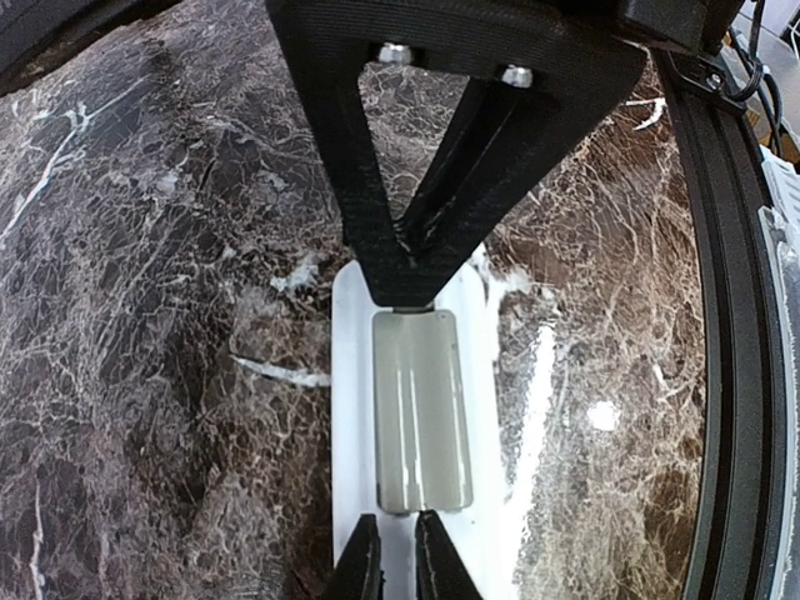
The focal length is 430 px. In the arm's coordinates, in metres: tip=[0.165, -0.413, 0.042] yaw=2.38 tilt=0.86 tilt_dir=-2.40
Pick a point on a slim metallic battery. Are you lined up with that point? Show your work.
Slim metallic battery: pixel (423, 465)
Where the gripper would land if lowered vertically: (397, 526)
Offset right in the picture ≈ 0.007 m
Offset up in the picture ≈ 0.016 m
Picture right, in the arm's axes = (cos(yaw), sin(yaw)) = (cos(2.38), sin(2.38)) = (-0.724, 0.690)
Picture up, in the arm's axes = (-sin(yaw), cos(yaw)) = (-0.690, -0.724)
Move = offset right × picture right + offset up × picture up = 0.007 × (-0.724, 0.690) + 0.016 × (-0.690, -0.724) = (-0.016, -0.007) m
Goal = tip + move = (0.165, -0.413) + (-0.016, -0.007) = (0.149, -0.420) m
Distance to move = √((-0.016)² + (-0.007)²) = 0.017 m
Lined up (within 0.02 m)? 0.017 < 0.02, so yes
